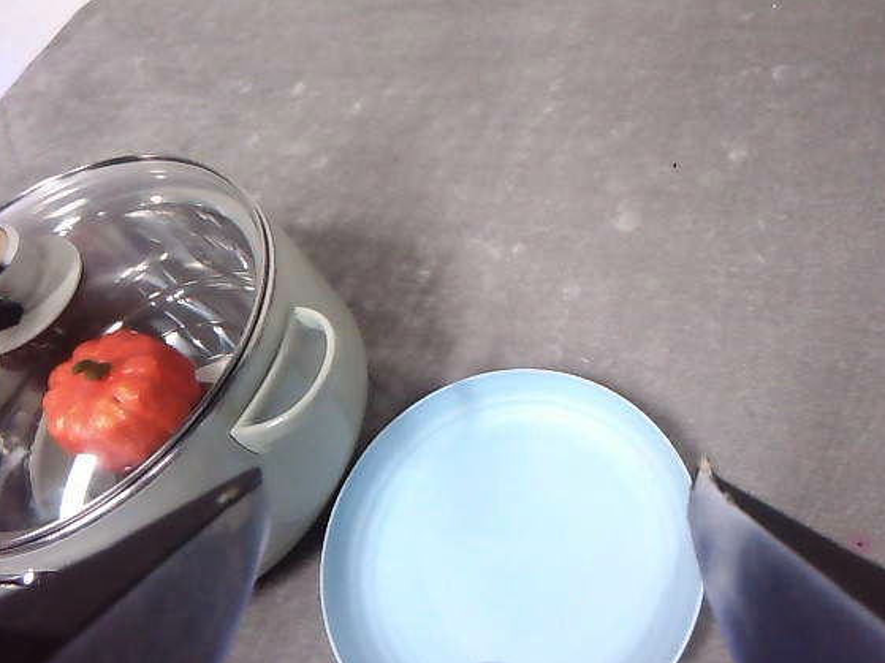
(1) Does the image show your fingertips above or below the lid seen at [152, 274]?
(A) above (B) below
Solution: B
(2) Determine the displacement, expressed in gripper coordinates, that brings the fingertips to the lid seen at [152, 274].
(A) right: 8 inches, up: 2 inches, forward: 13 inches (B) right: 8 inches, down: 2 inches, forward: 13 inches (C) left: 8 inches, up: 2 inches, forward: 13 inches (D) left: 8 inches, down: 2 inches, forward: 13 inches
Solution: D
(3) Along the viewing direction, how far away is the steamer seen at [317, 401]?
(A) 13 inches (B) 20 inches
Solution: A
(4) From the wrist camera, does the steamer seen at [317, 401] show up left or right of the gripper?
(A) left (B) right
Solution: A
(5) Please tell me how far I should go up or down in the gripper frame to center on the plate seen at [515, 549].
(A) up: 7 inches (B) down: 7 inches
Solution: B
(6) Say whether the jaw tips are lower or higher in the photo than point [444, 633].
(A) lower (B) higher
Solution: B
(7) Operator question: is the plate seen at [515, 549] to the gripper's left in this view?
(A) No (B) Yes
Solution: A
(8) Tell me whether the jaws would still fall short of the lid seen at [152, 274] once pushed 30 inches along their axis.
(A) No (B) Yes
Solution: A
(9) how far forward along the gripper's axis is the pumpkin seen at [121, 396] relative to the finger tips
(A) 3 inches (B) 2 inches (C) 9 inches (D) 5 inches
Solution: C
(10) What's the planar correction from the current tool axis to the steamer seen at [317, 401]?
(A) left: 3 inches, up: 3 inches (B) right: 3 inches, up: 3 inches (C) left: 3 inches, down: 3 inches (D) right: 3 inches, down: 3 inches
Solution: C
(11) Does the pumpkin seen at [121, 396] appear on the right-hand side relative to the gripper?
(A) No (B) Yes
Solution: A
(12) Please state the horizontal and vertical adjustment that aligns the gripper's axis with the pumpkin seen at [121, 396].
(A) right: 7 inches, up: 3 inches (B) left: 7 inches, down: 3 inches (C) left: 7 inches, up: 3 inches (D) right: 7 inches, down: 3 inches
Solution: B
